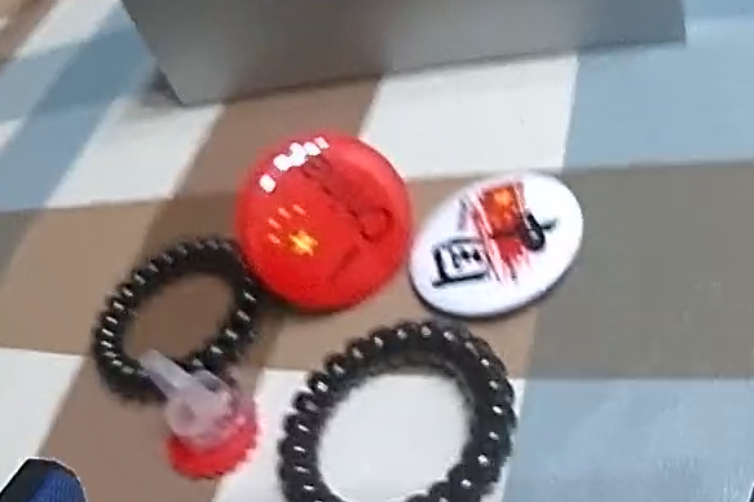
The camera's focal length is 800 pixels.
False or true: from the camera, it is false that the white round badge at (498, 246) is left of the red round badge at (325, 223)?
Answer:
true
Should a person facing the camera turn right to look at the white round badge at (498, 246)?
Answer:
no
